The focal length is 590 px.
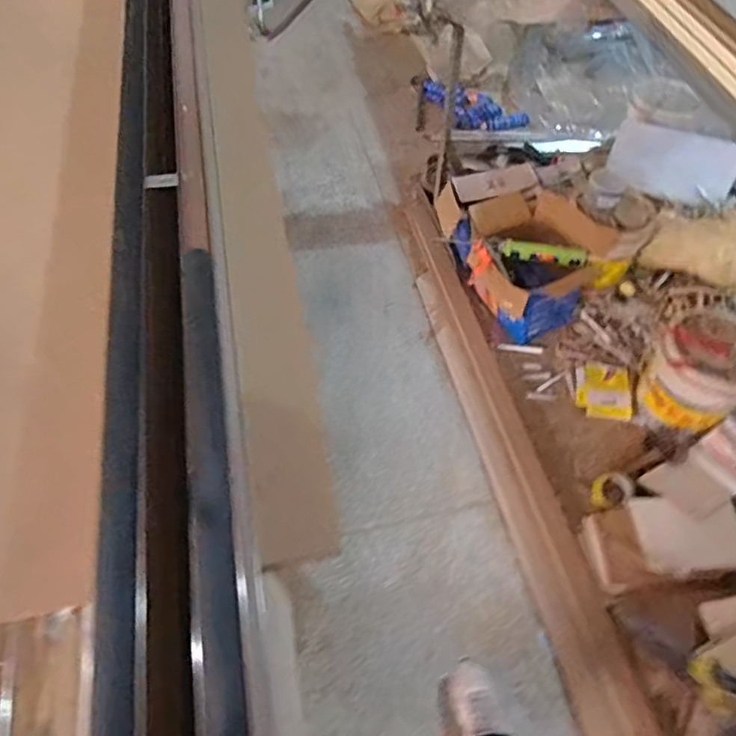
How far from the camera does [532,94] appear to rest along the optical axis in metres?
2.557

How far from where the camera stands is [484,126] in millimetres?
2585

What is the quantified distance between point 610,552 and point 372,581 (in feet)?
1.949

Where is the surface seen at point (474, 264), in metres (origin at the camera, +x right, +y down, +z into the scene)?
(0.332, -0.323, 1.845)

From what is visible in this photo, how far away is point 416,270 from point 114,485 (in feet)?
5.628

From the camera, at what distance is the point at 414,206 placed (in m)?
2.168

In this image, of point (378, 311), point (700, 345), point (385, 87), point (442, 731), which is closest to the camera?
point (442, 731)

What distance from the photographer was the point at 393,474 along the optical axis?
165.2cm

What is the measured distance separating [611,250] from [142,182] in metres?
1.514

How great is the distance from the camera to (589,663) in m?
1.356

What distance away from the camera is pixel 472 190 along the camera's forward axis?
2.043 m

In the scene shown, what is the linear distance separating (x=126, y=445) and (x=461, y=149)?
2268mm

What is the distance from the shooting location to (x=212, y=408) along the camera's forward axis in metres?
0.479

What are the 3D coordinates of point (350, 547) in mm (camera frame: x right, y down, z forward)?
(-44, 447, 1478)

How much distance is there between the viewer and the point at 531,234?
1.775 meters

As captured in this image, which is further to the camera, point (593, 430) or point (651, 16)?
point (593, 430)

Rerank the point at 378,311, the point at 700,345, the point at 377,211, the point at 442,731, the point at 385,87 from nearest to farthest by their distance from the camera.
the point at 442,731
the point at 700,345
the point at 378,311
the point at 377,211
the point at 385,87

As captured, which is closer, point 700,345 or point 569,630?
point 569,630

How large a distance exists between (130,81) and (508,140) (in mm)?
2062

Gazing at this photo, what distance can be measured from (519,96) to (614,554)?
6.491 ft

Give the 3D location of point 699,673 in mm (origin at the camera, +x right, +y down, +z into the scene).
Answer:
(301, 277, 537)

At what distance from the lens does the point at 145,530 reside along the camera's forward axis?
1.429 ft

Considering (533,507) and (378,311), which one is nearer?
(533,507)
